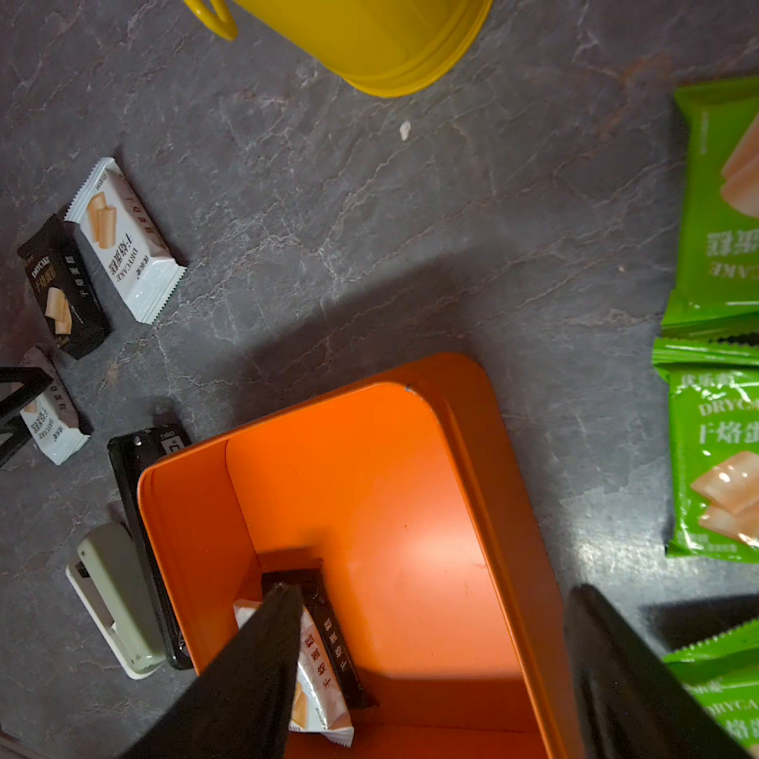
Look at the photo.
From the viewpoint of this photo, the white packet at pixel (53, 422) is 0.330 metres away.
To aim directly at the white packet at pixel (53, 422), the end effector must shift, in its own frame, down.
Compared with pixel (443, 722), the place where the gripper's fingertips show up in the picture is higher.
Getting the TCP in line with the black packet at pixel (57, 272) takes 0.259 metres left and 0.013 metres up.
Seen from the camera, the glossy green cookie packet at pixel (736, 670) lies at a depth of 0.163 metres.
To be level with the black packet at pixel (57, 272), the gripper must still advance 0.228 metres.
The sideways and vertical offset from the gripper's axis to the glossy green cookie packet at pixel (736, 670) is 0.117 metres right and 0.080 metres down.
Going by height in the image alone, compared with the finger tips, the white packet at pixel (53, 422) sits higher.
